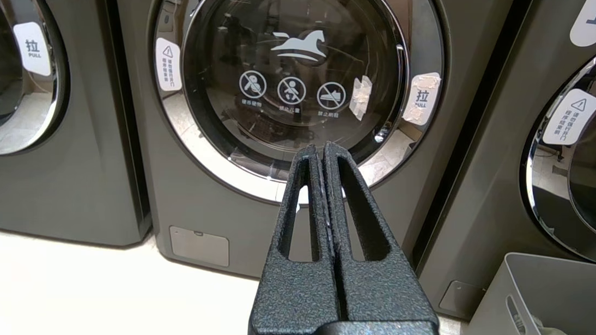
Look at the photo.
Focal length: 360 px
Measure the width of the white pull label @ [577, 107] from the image. Reply in plain English. Answer: The width of the white pull label @ [577, 107] is 6.0 centimetres.
Give the 3D distance separating the white pull label @ [577, 107] and the grey laundry basket @ [579, 295]. Reply in plain English. Answer: Measured point to point, the white pull label @ [577, 107] and the grey laundry basket @ [579, 295] are 46.3 centimetres apart.
Which is further off, the white pull label @ [577, 107] or the washing machine @ [42, 174]? Reply in plain English. Answer: Between the white pull label @ [577, 107] and the washing machine @ [42, 174], the greater distance from the camera belongs to the washing machine.
i need the depth for the grey laundry basket @ [579, 295]
Reply in plain English. Answer: From the lens, the grey laundry basket @ [579, 295] is about 79.9 centimetres away.
